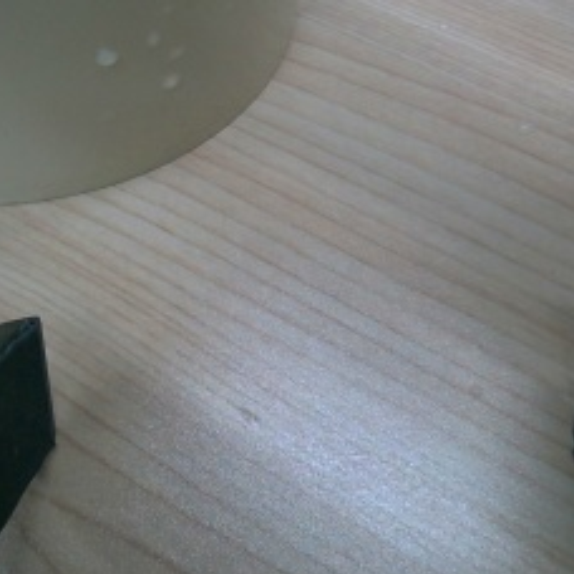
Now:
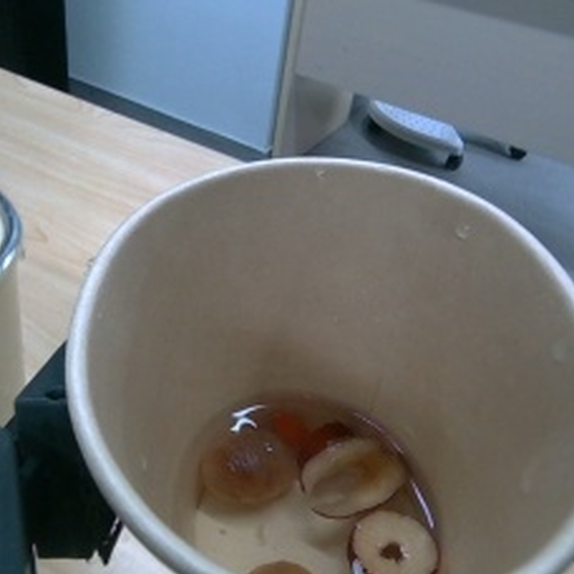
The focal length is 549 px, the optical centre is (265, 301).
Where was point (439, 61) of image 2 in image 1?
out of view
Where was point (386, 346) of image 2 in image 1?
out of view
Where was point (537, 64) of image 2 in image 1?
out of view
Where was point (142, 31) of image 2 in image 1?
out of view
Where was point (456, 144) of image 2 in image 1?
out of view
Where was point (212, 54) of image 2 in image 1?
out of view
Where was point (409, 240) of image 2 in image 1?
out of view
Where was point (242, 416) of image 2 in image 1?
out of view
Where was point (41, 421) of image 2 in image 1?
on the gripper
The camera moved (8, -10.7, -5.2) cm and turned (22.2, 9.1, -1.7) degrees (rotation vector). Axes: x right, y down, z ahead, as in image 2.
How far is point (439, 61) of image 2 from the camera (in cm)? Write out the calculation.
In image 1: out of view, so can't triangulate
Depth ≈ 130.3 cm
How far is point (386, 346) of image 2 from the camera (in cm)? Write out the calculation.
In image 1: out of view, so can't triangulate
Depth ≈ 11.8 cm
